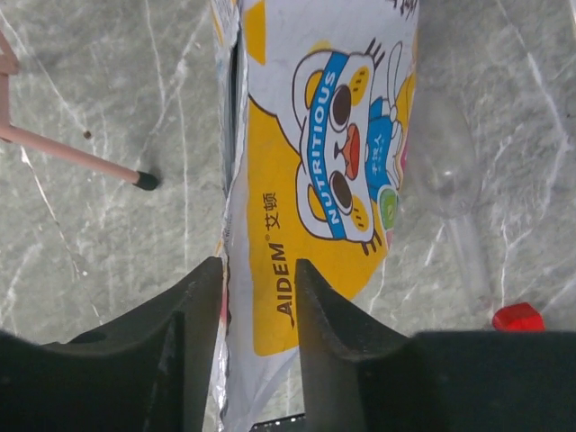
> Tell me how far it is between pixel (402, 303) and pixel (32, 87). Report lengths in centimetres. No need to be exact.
50 cm
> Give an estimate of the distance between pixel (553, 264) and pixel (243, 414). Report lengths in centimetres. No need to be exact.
39 cm
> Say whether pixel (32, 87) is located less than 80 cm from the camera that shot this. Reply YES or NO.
YES
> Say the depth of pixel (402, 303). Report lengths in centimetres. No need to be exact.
44 cm
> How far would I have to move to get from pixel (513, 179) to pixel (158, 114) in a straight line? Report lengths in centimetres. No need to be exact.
38 cm
